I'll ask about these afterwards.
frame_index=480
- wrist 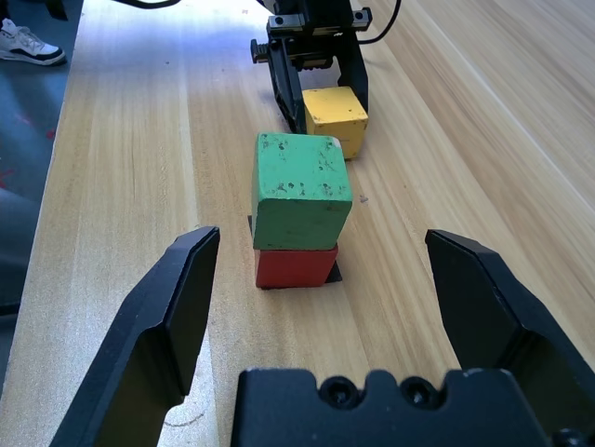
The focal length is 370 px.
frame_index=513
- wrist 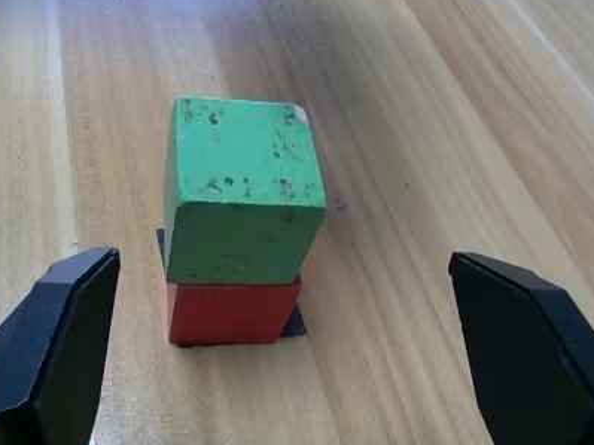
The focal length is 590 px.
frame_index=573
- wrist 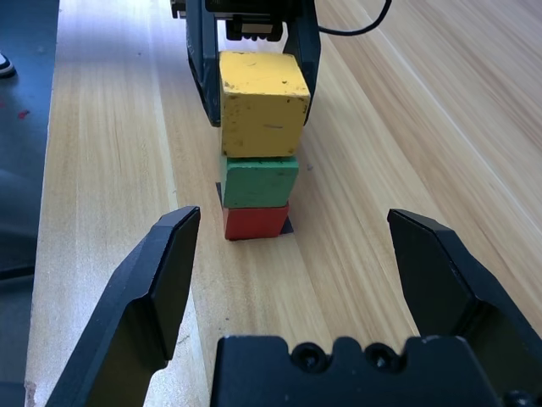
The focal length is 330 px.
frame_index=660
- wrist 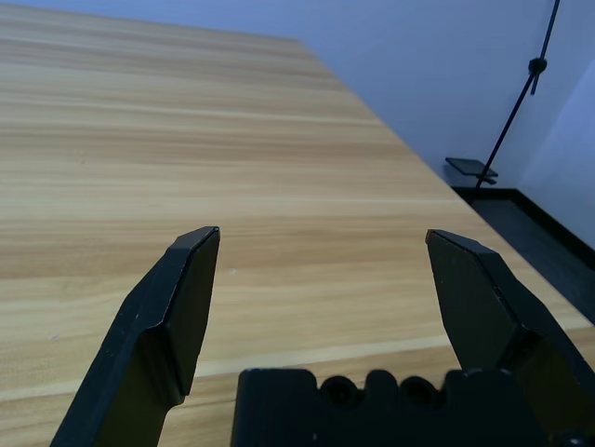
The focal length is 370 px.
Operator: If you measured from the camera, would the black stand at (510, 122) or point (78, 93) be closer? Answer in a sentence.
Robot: Between the black stand at (510, 122) and point (78, 93), the one closer to the camera is point (78, 93).
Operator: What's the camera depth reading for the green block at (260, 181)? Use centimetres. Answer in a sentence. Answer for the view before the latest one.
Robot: In camera coordinates, the green block at (260, 181) has a depth of 19.1 cm.
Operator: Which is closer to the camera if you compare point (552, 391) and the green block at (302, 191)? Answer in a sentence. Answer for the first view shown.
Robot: For point (552, 391) versus the green block at (302, 191), closer to the camera is point (552, 391).
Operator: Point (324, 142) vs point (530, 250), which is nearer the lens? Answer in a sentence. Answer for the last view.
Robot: In the comparison between point (324, 142) and point (530, 250), the closer to the camera is point (324, 142).
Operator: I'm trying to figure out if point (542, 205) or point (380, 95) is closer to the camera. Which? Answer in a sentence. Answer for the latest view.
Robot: Between point (542, 205) and point (380, 95), the lens is nearest to point (380, 95).
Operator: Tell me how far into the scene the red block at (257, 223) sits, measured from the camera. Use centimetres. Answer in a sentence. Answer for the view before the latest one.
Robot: The red block at (257, 223) lies at roughly 22.8 cm from the camera.
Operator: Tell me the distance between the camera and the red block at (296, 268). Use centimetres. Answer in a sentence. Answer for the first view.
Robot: The red block at (296, 268) lies at roughly 19.7 cm from the camera.
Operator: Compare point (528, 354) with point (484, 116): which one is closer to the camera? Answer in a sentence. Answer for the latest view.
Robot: Between point (528, 354) and point (484, 116), the one more in the foreground is point (528, 354).
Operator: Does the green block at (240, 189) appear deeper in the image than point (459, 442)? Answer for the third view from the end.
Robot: no
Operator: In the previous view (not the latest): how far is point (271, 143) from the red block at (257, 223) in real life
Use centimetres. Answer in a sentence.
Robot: The vector from the red block at (257, 223) to point (271, 143) has a length of 7.1 cm.
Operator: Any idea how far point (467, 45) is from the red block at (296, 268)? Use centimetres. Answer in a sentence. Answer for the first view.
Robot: The straight-line distance between point (467, 45) and the red block at (296, 268) is 39.3 cm.
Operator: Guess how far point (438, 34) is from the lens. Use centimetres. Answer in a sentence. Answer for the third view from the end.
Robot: Looking through the camera, point (438, 34) is about 38.2 cm away.
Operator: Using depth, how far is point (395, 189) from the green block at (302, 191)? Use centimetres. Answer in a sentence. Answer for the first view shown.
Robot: Measured point to point, point (395, 189) and the green block at (302, 191) are 14.4 cm apart.
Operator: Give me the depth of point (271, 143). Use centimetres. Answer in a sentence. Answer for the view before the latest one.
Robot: Point (271, 143) appears at a camera distance of 17.3 cm.
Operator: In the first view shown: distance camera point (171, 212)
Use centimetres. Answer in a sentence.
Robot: The camera sees point (171, 212) at a depth of 23.3 cm.
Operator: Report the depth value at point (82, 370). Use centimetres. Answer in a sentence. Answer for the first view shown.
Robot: Along the camera's viewing axis, point (82, 370) is 17.2 cm out.
